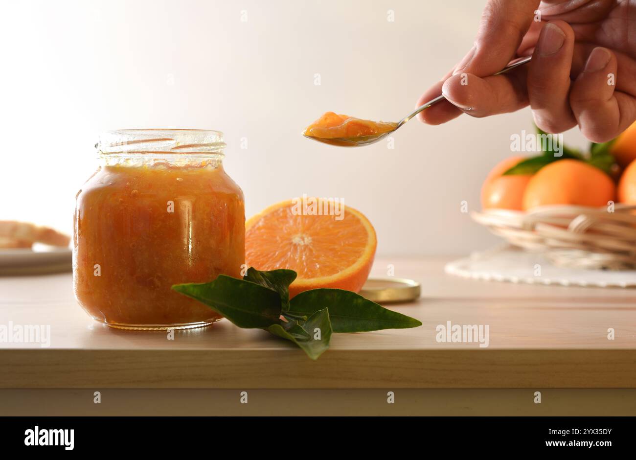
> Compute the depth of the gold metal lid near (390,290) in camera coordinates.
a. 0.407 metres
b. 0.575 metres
b. 0.575 metres
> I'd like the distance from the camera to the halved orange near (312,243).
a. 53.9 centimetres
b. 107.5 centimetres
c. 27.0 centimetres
a. 53.9 centimetres
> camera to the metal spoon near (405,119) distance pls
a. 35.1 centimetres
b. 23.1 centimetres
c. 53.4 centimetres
c. 53.4 centimetres
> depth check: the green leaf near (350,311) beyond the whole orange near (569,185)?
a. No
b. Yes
a. No
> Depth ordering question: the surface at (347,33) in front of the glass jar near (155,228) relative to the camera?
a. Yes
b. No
b. No
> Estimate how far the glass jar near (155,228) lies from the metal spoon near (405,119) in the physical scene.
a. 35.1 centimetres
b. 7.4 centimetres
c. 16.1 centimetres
c. 16.1 centimetres
